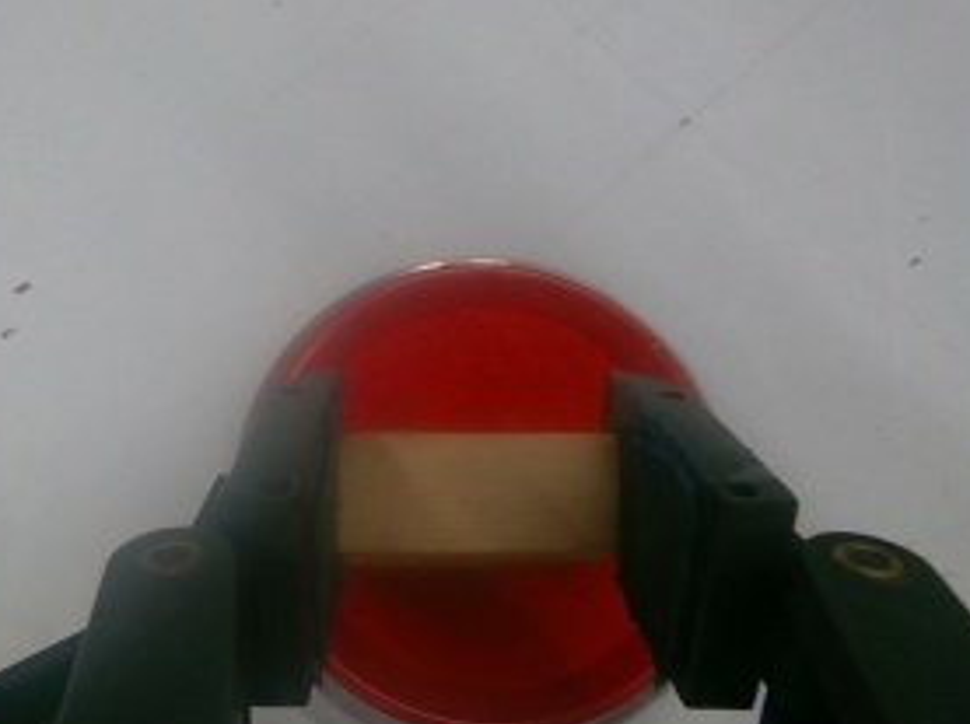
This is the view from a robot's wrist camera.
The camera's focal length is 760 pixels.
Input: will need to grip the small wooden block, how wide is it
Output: around 1.5 centimeters
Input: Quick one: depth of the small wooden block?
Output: around 8.6 centimeters
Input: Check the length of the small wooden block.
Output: around 3.1 centimeters
